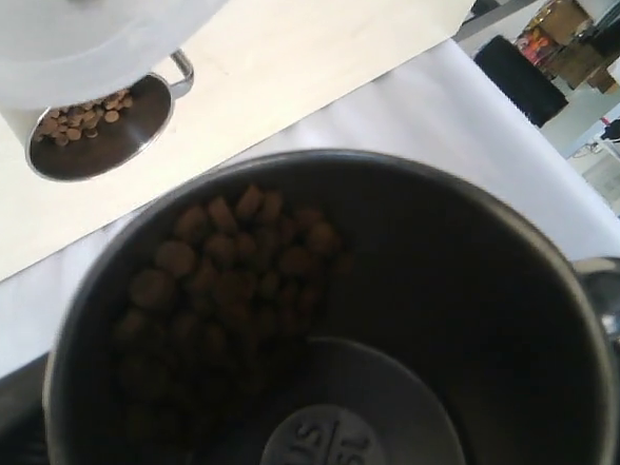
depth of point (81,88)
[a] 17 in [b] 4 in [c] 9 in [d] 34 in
b

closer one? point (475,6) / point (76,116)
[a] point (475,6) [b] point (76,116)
b

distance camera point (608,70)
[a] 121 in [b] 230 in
a

